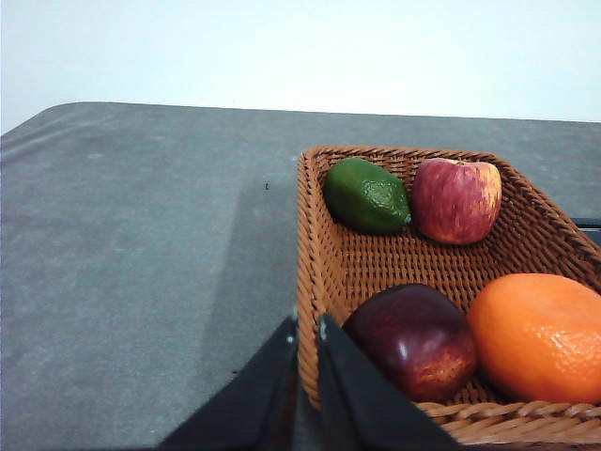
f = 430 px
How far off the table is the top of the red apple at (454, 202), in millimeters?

About 82 millimeters

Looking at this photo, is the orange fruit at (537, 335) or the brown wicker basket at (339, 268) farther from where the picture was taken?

The brown wicker basket

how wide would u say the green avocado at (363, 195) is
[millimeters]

About 57 millimeters

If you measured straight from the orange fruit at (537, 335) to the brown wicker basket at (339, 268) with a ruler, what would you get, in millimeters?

About 149 millimeters

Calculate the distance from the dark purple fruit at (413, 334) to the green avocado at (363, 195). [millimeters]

About 170 millimeters

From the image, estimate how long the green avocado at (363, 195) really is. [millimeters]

About 82 millimeters

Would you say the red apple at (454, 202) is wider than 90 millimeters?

No

